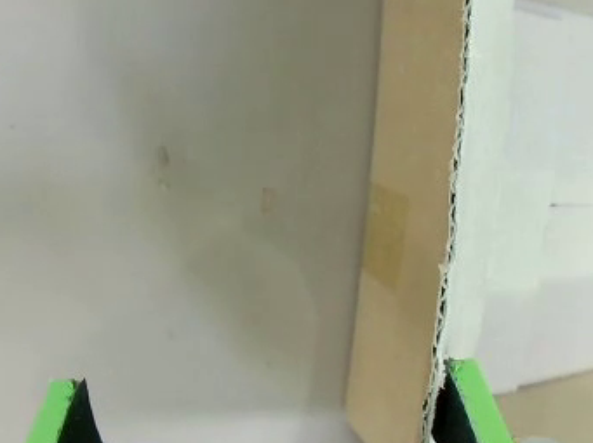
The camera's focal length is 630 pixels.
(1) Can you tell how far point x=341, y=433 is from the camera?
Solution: Point x=341, y=433 sits about 14.4 inches away.
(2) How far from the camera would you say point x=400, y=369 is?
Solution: It's 11.9 inches away.
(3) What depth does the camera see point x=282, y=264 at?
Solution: Roughly 12.9 inches.
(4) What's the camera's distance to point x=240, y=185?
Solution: Maybe 12.2 inches.
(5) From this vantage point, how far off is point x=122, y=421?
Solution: Roughly 12.5 inches from the viewpoint.
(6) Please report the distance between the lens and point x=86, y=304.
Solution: The camera is 11.7 inches from point x=86, y=304.
